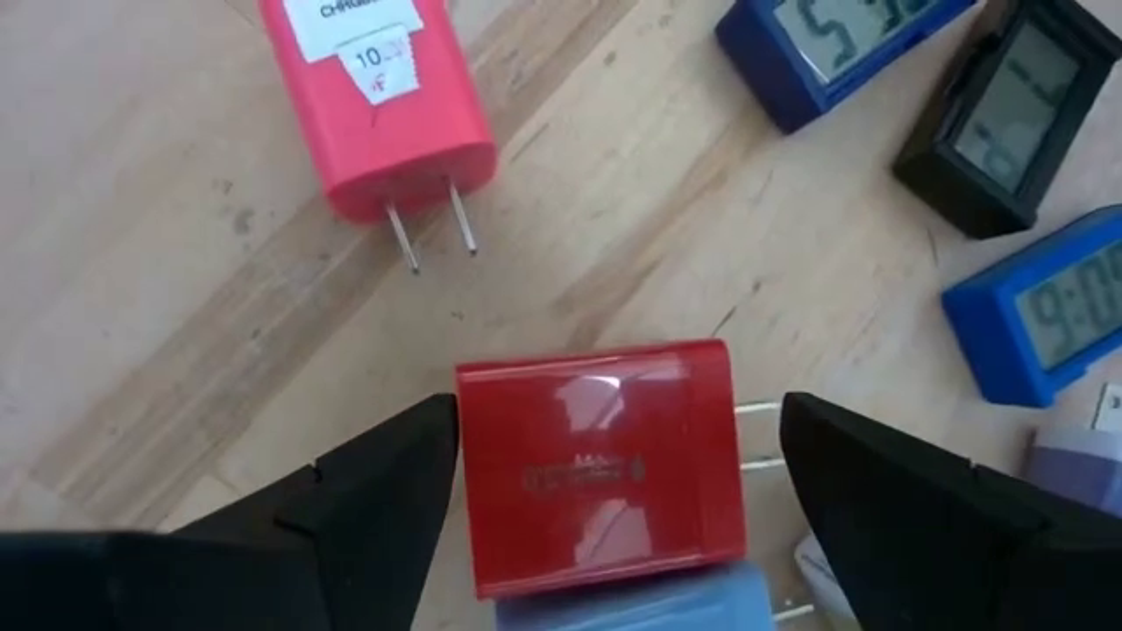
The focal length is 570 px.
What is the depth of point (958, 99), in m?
0.14
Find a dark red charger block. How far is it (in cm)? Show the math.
Location: (596, 460)
Endpoints: (466, 482), (738, 454)
Size in the image = sqrt((738 - 466)^2 + (482 - 454)^2) = 273 px
Real size: about 4.5 cm
Depth = focal length * real size / size in the image = 570 * 4.5 / 273 = 9.4 cm
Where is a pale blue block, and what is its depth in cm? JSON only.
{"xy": [632, 603], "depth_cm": 9.9}
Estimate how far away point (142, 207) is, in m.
0.12
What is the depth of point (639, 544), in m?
0.09
